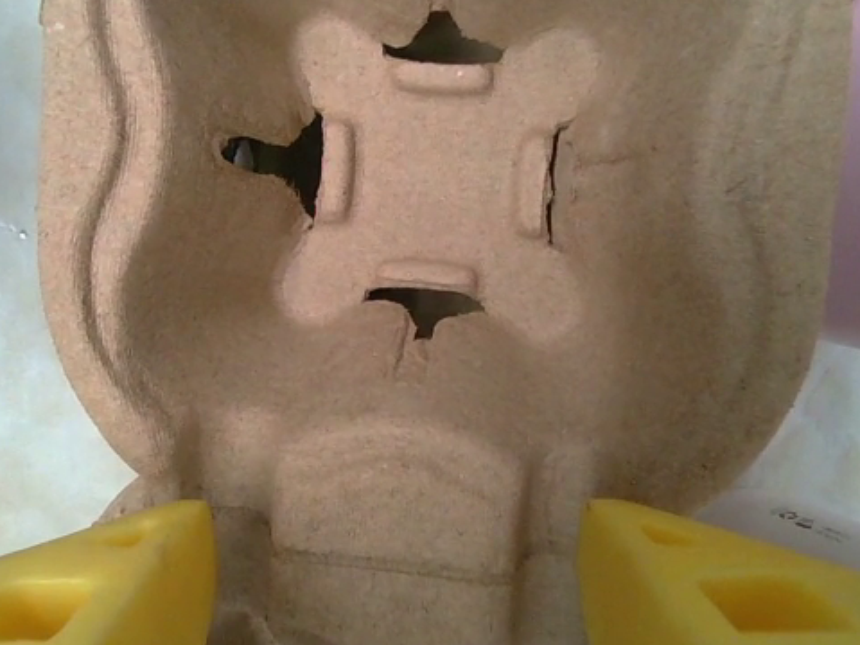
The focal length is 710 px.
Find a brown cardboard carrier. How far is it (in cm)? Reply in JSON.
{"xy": [598, 173], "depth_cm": 11.5}
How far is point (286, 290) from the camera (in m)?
0.132
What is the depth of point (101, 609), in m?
0.064
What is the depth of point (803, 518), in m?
0.199
